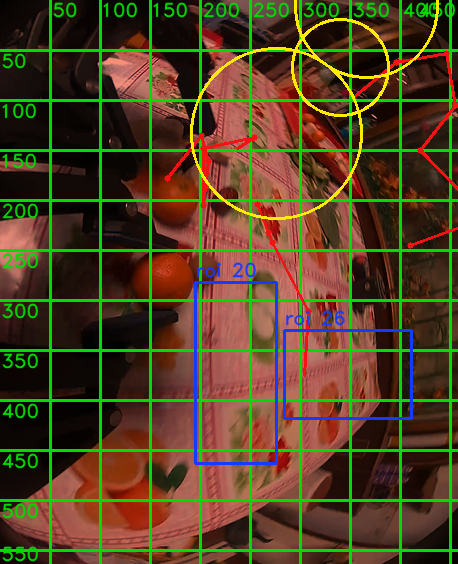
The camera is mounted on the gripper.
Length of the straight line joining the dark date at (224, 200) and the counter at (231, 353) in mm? 105 mm
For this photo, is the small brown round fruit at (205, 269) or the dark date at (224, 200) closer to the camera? the small brown round fruit
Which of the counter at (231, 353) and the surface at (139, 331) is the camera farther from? the counter at (231, 353)
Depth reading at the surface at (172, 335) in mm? 114 mm
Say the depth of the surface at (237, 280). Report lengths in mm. 154 mm
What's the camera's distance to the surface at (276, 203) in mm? 210 mm
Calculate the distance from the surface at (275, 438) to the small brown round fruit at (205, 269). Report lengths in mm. 141 mm
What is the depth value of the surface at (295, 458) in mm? 137 mm
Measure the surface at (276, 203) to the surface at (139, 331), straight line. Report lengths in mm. 184 mm
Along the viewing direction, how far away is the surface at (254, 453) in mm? 118 mm
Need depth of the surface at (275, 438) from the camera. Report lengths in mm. 134 mm
